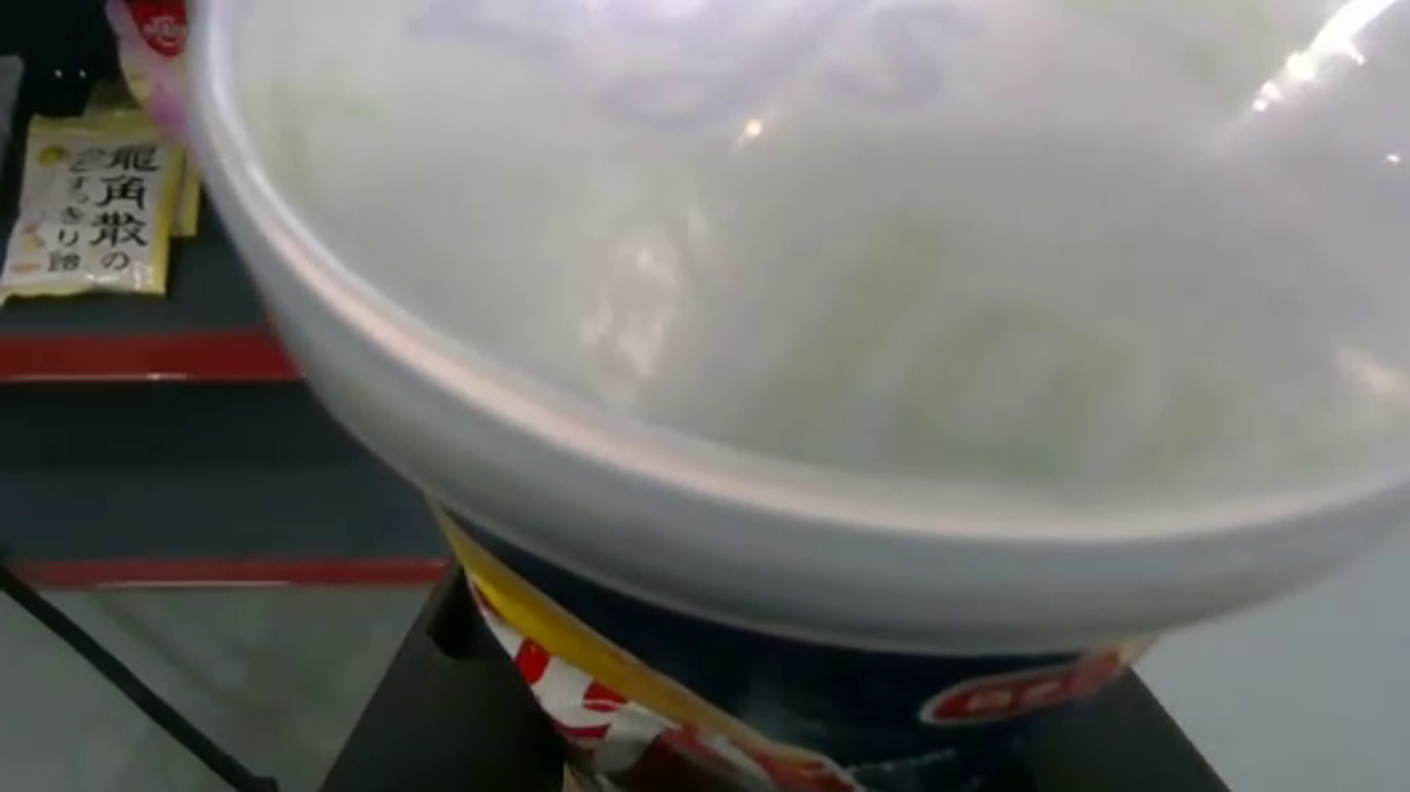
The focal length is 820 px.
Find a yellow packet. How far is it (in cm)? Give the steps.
Position in the image: (103, 170)
Endpoints: (21, 202), (171, 224)
Apparent size = sqrt((171 - 21)^2 + (224 - 202)^2) = 152 px
Actual size: about 12.2 cm
Distance from the camera = focal length * actual size / apparent size = 820 * 12.2 / 152 = 65.8 cm
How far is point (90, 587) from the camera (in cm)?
107.5
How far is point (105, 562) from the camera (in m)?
0.988
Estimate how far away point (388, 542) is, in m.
1.000
